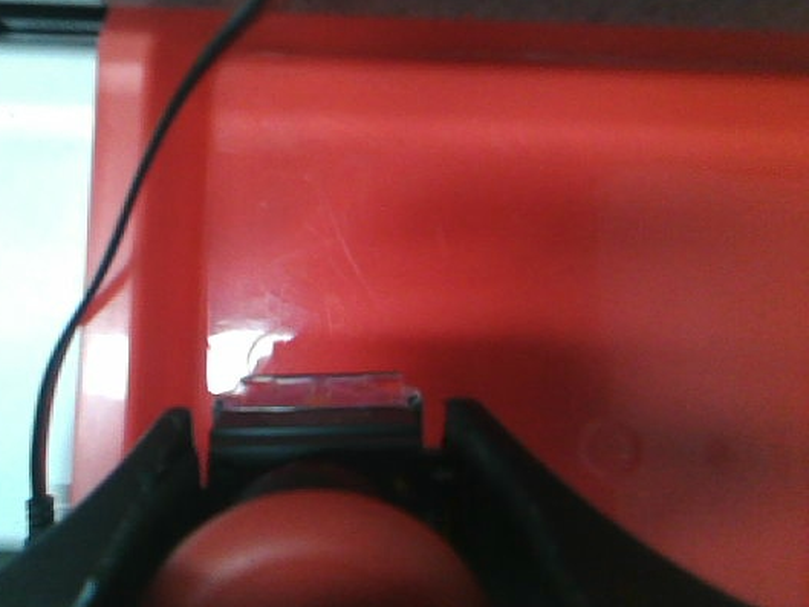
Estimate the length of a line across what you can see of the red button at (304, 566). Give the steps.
Actual size: about 3.1 cm
Opposite edges: (164, 566), (465, 566)
Apparent size = 465 - 164 = 301 px
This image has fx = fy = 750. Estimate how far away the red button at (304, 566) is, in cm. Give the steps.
Depth = focal length * actual size / apparent size = 750 * 3.1 / 301 = 7.7 cm
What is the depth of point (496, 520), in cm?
8.5
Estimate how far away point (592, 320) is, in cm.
19.3
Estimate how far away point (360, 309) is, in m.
0.193
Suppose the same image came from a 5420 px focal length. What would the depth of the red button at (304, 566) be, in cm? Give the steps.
Depth = focal length * actual size / apparent size = 5420 * 3.1 / 301 = 55.8 cm
